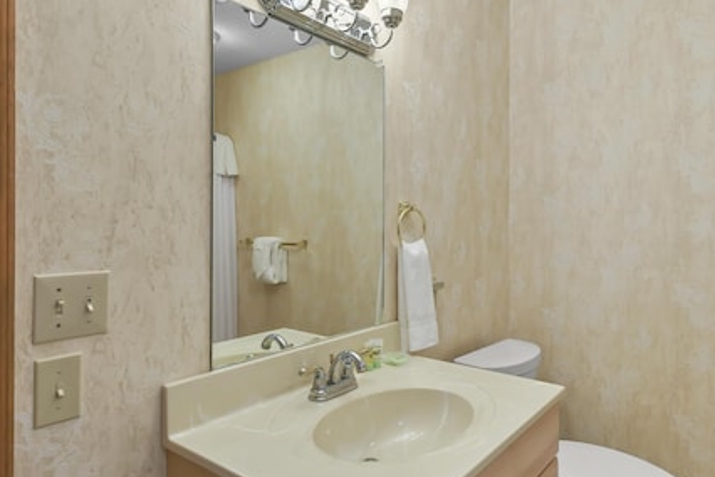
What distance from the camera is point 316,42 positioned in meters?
1.30

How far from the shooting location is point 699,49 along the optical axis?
165cm

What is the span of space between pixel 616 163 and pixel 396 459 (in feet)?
4.87

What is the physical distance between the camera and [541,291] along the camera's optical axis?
6.74 ft

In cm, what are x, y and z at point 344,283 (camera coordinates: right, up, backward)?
(-3, -13, -141)

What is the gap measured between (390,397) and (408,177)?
73 centimetres

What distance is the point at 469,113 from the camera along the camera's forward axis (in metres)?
1.87

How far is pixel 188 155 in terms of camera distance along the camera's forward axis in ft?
3.36

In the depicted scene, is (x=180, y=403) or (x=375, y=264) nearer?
(x=180, y=403)

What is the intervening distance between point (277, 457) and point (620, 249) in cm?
161

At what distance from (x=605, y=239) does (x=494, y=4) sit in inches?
45.0

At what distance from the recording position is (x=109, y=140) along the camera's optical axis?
2.98 ft

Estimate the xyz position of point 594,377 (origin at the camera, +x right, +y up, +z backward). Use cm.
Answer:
(102, -59, -191)

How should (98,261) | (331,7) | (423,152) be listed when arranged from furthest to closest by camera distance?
(423,152)
(331,7)
(98,261)

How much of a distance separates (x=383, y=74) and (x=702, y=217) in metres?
1.32

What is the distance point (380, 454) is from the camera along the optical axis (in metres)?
1.14

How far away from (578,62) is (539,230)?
29.5 inches

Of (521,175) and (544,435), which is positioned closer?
(544,435)

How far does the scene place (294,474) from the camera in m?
0.80

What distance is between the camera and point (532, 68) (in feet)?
6.77

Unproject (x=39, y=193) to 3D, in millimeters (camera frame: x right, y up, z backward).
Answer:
(-515, 74, -833)

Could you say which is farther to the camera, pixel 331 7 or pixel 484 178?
pixel 484 178

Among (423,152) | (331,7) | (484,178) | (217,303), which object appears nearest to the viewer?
(217,303)
